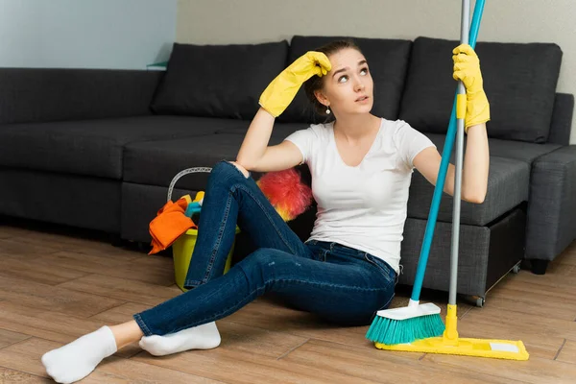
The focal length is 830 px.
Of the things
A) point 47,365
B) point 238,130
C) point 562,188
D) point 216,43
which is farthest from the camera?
point 216,43

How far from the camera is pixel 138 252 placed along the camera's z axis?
2.94 meters

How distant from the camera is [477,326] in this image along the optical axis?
2223mm

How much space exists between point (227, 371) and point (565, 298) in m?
1.22

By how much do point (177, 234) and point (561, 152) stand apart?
4.98ft

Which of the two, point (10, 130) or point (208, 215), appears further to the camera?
point (10, 130)

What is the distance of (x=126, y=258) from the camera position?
2.85 m

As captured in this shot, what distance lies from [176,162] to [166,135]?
17.8 inches

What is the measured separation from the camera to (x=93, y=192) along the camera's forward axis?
9.80 feet

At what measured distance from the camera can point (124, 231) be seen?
291cm

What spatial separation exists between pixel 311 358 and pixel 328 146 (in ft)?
1.94

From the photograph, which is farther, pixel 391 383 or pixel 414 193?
pixel 414 193

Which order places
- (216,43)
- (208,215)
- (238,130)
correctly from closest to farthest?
1. (208,215)
2. (238,130)
3. (216,43)

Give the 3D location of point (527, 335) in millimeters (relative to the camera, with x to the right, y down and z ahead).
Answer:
(627, 376, 2170)

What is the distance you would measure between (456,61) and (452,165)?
29cm

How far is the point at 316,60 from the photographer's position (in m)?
2.12

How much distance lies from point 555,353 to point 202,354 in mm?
863

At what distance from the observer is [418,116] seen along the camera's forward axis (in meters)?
3.34

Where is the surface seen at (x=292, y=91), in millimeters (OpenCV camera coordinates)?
(11, -263, 2170)

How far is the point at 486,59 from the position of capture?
3299mm

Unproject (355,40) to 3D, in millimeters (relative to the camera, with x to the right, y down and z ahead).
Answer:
(294, -658, 3604)

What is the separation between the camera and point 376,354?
197 cm

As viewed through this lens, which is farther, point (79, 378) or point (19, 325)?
point (19, 325)
